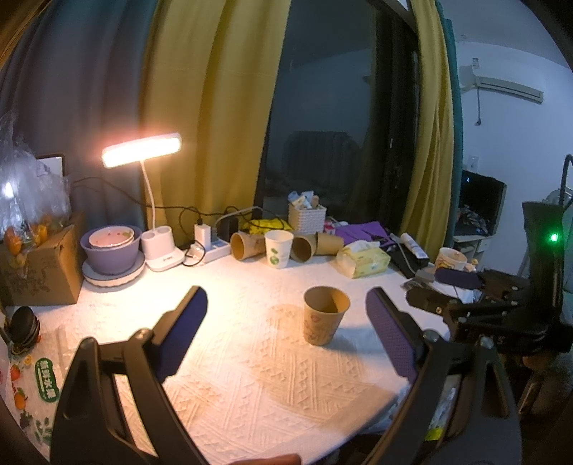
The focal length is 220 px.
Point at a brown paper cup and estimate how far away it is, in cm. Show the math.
Position in the image: (325, 315)
Endpoints: (302, 315), (343, 316)
Span in pixels = sqrt((343 - 302)**2 + (316 - 315)**2) = 41 px
Physical span ~ 5.9 cm
Depth = focal length * physical span / span in pixels = 220 * 5.9 / 41 = 31.7 cm
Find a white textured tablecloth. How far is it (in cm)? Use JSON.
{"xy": [250, 364], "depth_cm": 27.5}
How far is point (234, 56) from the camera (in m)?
0.413
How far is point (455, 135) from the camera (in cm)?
85.5
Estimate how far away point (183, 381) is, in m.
0.221
